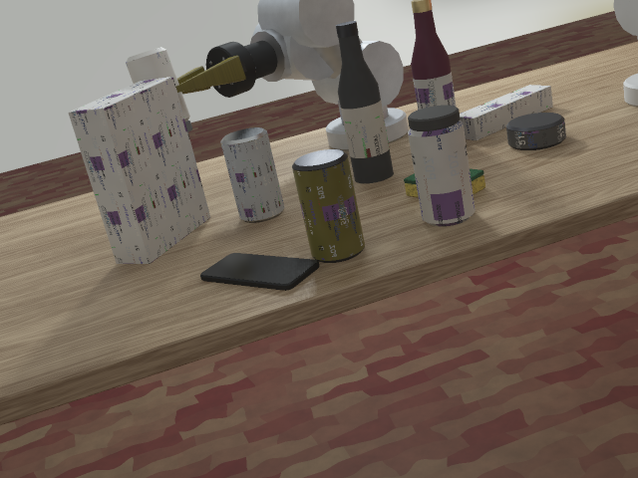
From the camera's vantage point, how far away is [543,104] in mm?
1376

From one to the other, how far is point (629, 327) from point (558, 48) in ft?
12.23

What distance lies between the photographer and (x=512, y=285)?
2.42 metres

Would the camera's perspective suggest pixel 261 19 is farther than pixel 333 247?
Yes

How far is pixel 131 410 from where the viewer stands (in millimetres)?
2193

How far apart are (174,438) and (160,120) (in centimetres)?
114.1

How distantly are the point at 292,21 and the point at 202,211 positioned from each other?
1.087 feet

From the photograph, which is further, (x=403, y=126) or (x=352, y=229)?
(x=403, y=126)

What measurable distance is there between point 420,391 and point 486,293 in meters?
0.52

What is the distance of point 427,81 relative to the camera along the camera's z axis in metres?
1.25

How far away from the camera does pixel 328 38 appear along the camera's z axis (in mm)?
1282

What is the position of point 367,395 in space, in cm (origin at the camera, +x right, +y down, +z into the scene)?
(12.1, 39.2, 203.2)

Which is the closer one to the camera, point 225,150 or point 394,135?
point 225,150

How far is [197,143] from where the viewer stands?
4.93 meters

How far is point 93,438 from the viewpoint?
210.2cm

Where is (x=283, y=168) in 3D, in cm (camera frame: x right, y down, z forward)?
(-6.0, -11.9, 137.3)

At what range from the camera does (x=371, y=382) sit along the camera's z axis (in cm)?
208.3
